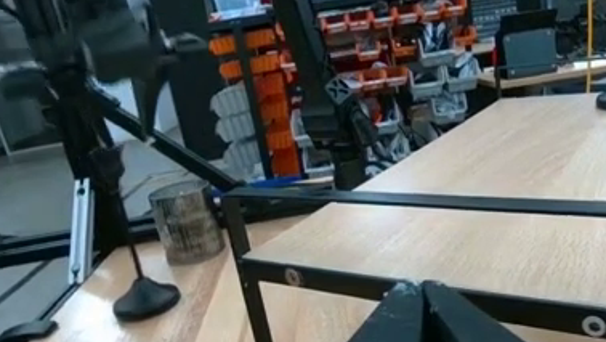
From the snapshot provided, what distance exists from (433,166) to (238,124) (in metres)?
2.992

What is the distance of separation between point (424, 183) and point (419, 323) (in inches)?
10.93

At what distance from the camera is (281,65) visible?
2.920 metres

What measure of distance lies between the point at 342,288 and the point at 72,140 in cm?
64.9

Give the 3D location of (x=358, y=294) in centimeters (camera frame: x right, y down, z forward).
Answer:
(2.5, 5.5, 22.6)

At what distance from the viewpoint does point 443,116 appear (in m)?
2.277

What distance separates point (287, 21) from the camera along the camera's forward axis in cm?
67.0

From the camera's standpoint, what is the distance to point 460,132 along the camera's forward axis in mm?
466

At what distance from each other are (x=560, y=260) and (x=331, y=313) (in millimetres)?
318

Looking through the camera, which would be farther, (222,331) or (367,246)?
(222,331)

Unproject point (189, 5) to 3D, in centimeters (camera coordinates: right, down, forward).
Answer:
(-84.1, -125.1, 417.6)

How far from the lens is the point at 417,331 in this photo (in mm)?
76

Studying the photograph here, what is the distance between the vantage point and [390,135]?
2273 millimetres

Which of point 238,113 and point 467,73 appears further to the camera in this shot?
point 238,113

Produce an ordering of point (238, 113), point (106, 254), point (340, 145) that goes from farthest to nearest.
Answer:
point (238, 113) → point (106, 254) → point (340, 145)

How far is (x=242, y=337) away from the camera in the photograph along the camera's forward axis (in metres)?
0.488

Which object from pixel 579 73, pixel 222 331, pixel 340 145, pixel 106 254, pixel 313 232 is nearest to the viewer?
pixel 313 232

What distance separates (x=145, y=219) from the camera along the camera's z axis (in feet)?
2.853

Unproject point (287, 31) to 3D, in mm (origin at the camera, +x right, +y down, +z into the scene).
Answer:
(-16, -175, 676)

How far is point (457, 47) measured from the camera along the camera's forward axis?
2.243 metres

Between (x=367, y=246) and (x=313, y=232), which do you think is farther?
(x=313, y=232)

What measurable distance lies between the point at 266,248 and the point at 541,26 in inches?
89.88

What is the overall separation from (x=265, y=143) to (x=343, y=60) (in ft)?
3.198
